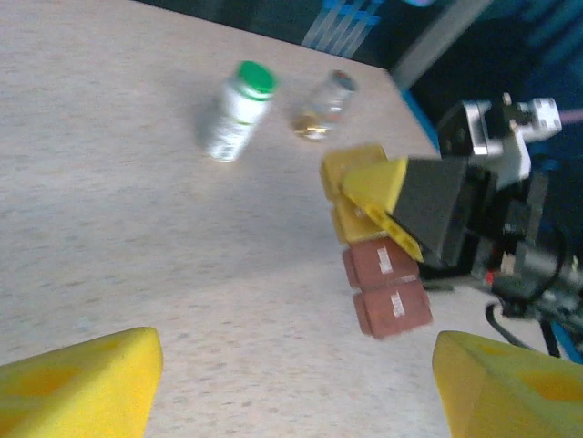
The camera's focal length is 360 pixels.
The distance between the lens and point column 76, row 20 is 0.404 m.
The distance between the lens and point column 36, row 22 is 0.373 m.
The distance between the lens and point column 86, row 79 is 0.368 m.
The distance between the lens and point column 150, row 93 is 0.404 m.
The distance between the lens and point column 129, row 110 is 0.375 m.
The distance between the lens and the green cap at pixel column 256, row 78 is 0.333 m.
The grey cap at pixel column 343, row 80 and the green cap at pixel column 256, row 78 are 0.160 m apart.
